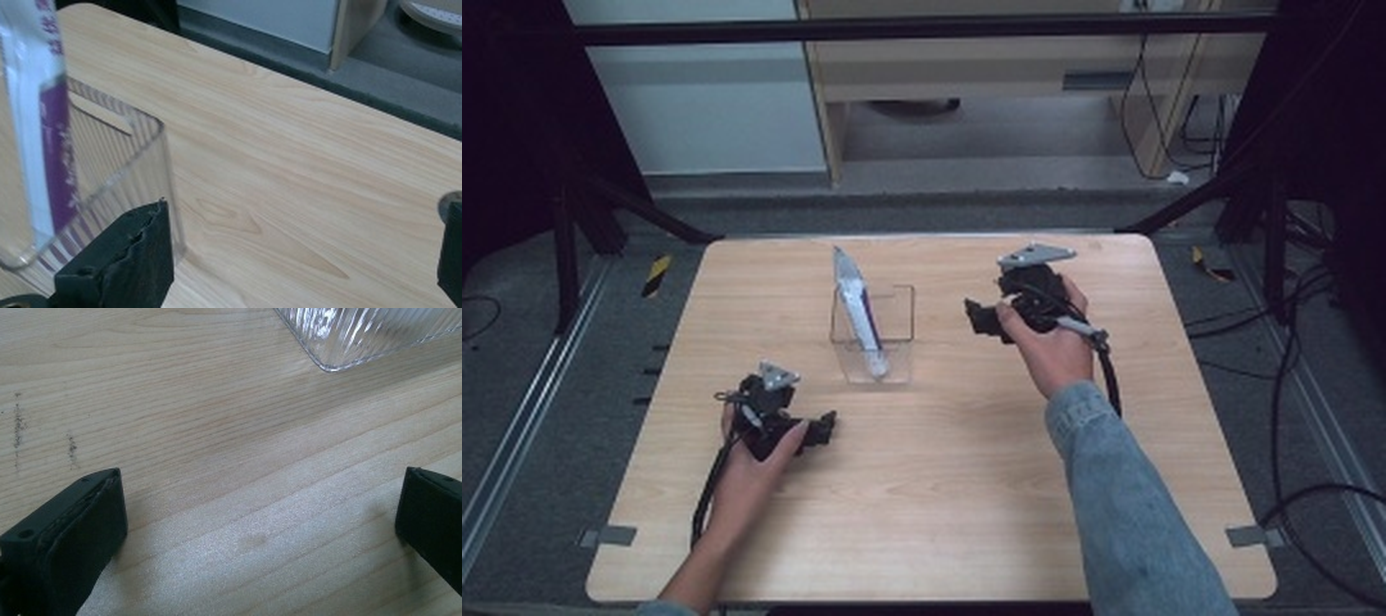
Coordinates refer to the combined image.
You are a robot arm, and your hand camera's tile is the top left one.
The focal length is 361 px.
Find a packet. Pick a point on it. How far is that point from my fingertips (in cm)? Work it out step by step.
Where the fingertips would meet: at (304, 219), depth ≈ 11.2 cm
Packet: at (37, 116), depth ≈ 19.0 cm
Forward = object depth - fingertip depth = 19.0 - 11.2 = 7.8 cm
Right of the fingertips ≈ -13.6 cm
Down from the fingertips ≈ -5.0 cm
Straight-line distance = √(forward² + right² + down²) = √(7.8² + (-13.6)² + (-5.0)²) = 16.5 cm
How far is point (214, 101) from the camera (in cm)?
37.0
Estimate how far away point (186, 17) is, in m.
1.641
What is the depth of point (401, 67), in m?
1.499
